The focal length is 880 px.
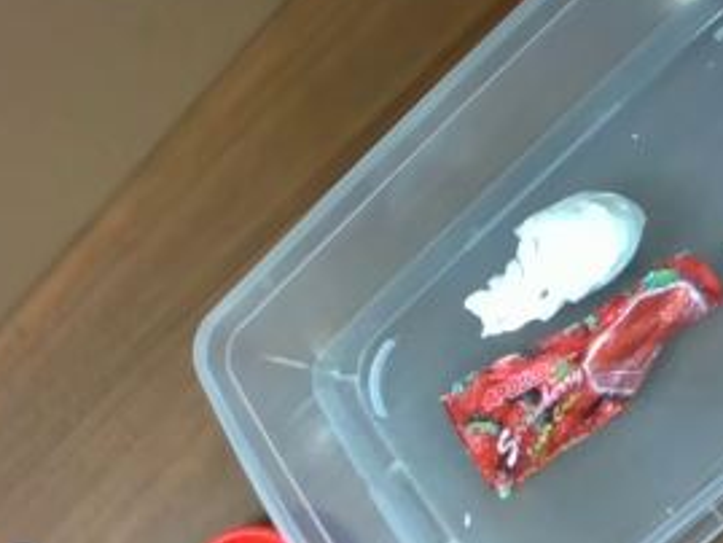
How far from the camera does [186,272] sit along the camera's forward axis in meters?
0.529

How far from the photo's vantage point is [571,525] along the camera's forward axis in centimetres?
37.9

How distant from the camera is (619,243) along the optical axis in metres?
0.371

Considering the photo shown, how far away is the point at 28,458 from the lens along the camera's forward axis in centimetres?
55.4

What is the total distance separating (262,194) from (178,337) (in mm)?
95

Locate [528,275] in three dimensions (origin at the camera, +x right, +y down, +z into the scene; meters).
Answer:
(0.077, 0.002, 0.391)

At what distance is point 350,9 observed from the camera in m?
0.518

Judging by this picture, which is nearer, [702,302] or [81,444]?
[702,302]

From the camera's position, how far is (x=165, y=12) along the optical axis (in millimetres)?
493

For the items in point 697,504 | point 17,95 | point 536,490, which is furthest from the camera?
point 17,95

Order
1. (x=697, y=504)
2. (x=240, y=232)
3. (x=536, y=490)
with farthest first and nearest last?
(x=240, y=232) → (x=536, y=490) → (x=697, y=504)

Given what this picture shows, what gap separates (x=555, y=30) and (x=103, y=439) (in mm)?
348

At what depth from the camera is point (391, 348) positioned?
44.6 centimetres

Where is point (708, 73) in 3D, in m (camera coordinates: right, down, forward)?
(0.166, -0.094, 0.398)

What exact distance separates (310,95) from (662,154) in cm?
21.3

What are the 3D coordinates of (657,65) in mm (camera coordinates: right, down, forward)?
(145, -100, 410)

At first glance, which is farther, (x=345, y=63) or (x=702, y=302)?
(x=345, y=63)

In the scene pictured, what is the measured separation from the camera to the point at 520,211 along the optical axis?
1.415 feet

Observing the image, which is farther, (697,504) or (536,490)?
(536,490)

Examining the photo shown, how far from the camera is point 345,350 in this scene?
0.453m

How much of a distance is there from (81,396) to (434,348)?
23.3cm

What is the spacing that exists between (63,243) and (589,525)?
0.372 metres

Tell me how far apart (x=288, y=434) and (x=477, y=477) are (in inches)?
3.52
